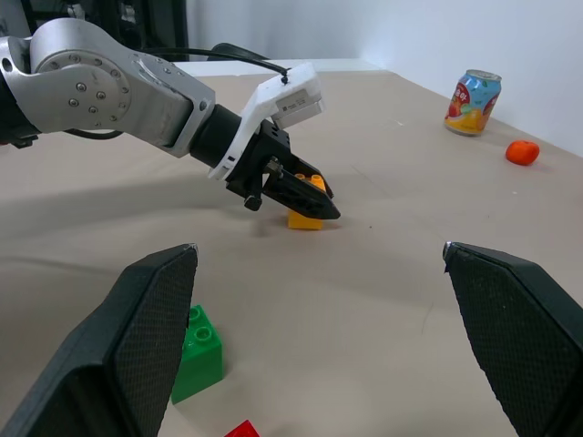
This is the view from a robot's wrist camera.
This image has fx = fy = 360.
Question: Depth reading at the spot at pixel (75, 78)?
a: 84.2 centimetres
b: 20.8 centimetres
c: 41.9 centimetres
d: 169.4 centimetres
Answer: b: 20.8 centimetres

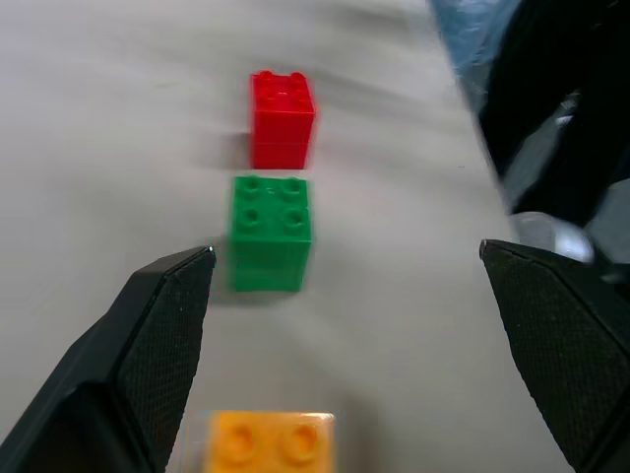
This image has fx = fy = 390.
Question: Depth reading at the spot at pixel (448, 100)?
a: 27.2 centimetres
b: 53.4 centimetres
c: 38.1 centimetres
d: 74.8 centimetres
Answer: a: 27.2 centimetres

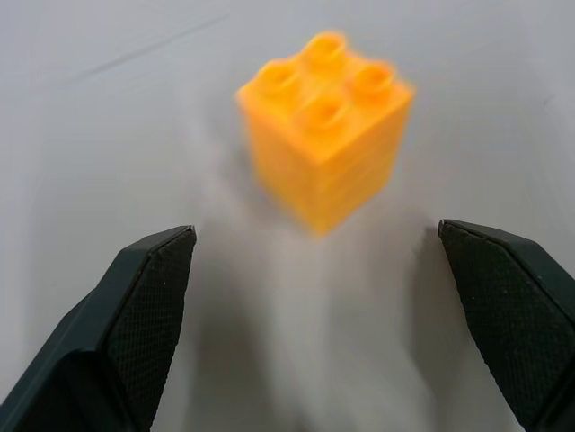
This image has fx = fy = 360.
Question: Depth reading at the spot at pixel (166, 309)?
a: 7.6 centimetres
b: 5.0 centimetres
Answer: a: 7.6 centimetres

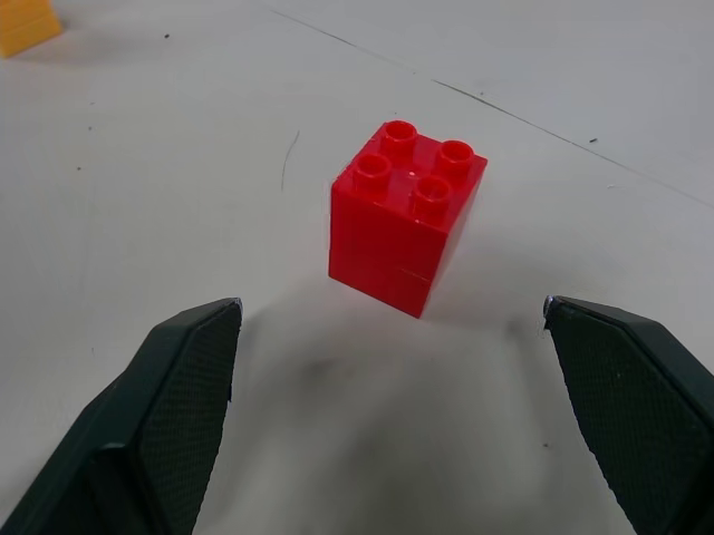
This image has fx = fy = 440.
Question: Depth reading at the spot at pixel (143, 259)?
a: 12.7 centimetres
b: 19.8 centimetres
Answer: a: 12.7 centimetres

